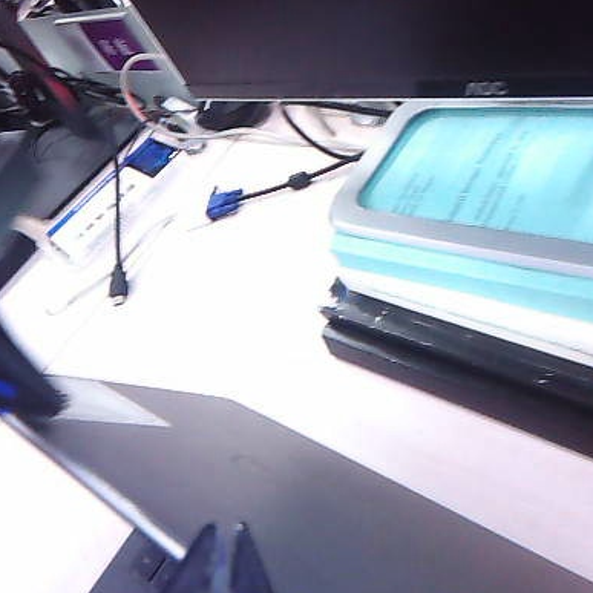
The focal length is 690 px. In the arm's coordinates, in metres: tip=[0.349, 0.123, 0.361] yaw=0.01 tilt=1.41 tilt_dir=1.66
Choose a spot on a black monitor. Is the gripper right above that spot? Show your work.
Black monitor: pixel (481, 91)
Where the gripper would land: below the image
Error right in the image: about 0.054 m
Error up in the image: about 0.296 m
Image right, in the arm's axes = (cos(yaw), sin(yaw)) = (cos(0.01), sin(0.01)) = (1.000, 0.010)
Image up, in the arm's axes = (-sin(yaw), cos(yaw)) = (-0.010, 1.000)
Move = error right * image right + error up * image up = 0.054 * (1.000, 0.010) + 0.296 * (-0.010, 1.000) = (0.051, 0.297) m
Goal = tip + move = (0.349, 0.123) + (0.051, 0.297) = (0.400, 0.420) m
Distance to move = sqrt(0.051^2 + 0.297^2) = 0.301 m
Lined up (within 0.02 m)? 0.301 >= 0.02, so no
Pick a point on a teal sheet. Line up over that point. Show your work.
Teal sheet: pixel (563, 175)
Where the gripper would land: below the image
Error right in the image: about 0.083 m
Error up in the image: about 0.316 m
Image right, in the arm's axes = (cos(yaw), sin(yaw)) = (cos(0.01), sin(0.01)) = (1.000, 0.010)
Image up, in the arm's axes = (-sin(yaw), cos(yaw)) = (-0.010, 1.000)
Move = error right * image right + error up * image up = 0.083 * (1.000, 0.010) + 0.316 * (-0.010, 1.000) = (0.080, 0.317) m
Goal = tip + move = (0.349, 0.123) + (0.080, 0.317) = (0.429, 0.440) m
Distance to move = sqrt(0.080^2 + 0.317^2) = 0.327 m
Lined up to begin with (within 0.02 m)? 0.327 >= 0.02, so no
